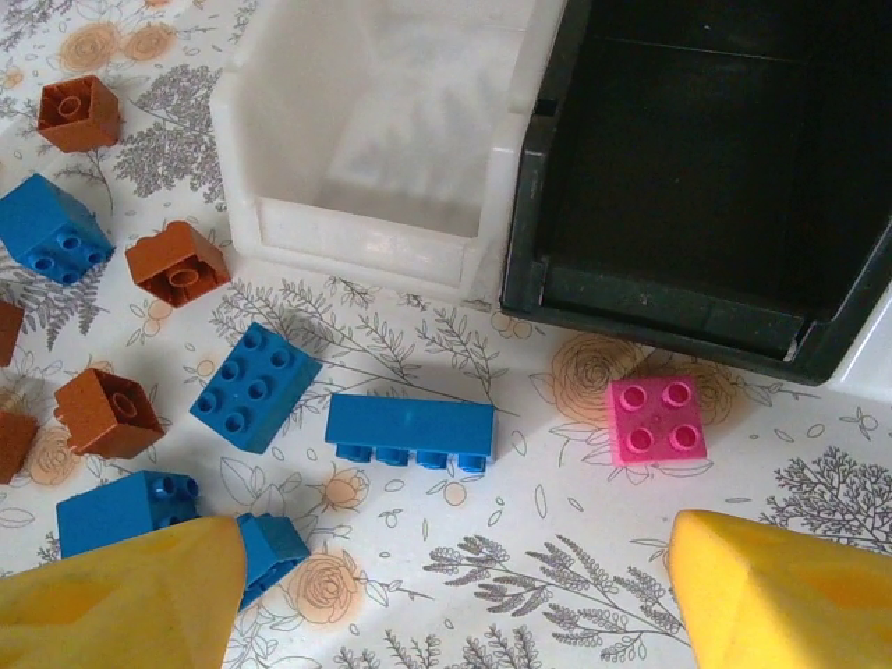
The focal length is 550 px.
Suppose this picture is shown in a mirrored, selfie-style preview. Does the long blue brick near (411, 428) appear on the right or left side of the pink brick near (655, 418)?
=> right
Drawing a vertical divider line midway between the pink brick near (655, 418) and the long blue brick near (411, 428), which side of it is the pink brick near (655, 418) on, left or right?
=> right
